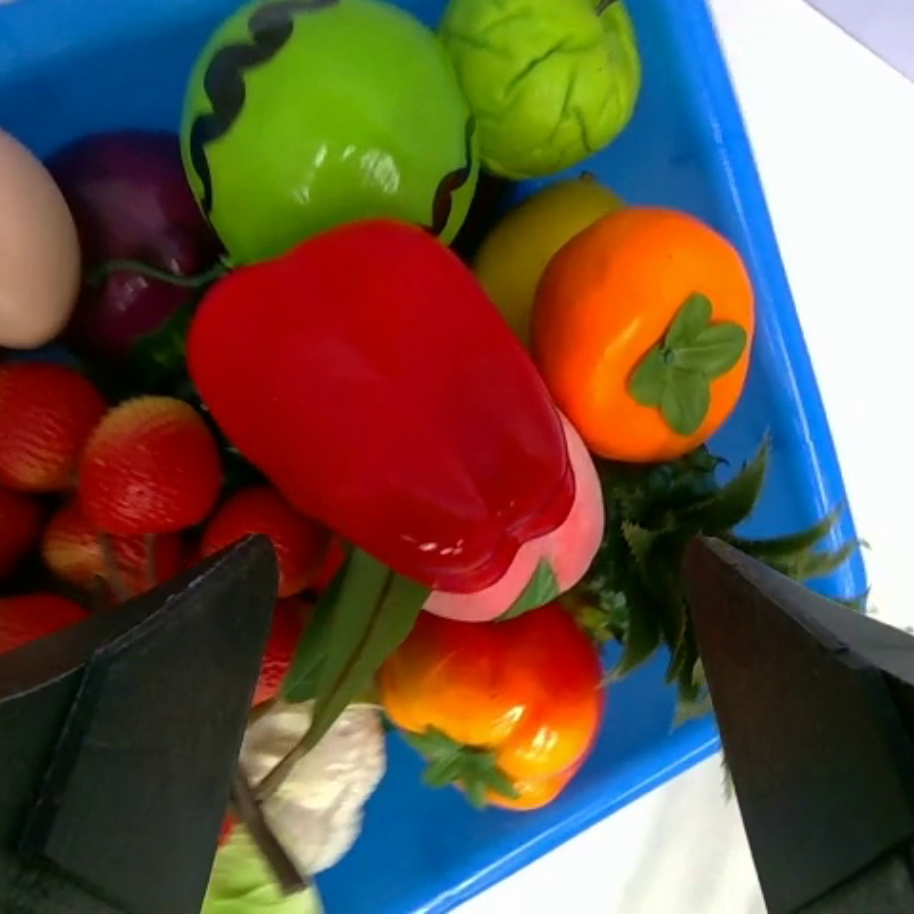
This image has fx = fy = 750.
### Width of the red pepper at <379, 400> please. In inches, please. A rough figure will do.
4 in

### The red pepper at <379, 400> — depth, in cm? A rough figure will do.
17 cm

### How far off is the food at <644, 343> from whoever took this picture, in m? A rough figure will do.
0.23 m

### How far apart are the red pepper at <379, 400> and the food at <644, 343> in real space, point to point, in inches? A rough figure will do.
4 in

